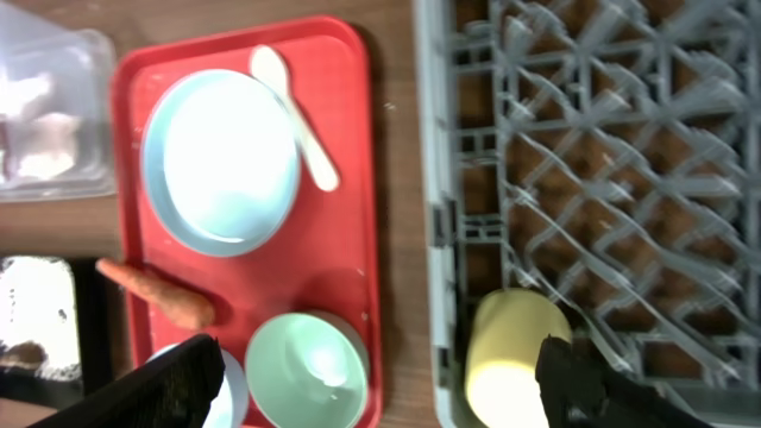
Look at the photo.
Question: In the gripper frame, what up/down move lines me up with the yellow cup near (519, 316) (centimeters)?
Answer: Go 10.4 centimeters down.

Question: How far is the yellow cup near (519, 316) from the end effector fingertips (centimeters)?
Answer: 20.0 centimeters away.

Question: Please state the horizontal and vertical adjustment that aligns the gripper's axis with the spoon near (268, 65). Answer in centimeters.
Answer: It's 10.6 centimeters left and 4.6 centimeters up in the gripper's frame.

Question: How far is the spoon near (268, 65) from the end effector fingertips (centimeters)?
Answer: 34.3 centimeters away.

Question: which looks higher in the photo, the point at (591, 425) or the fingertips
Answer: The fingertips are higher in the photo.

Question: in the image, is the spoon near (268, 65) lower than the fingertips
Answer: No.

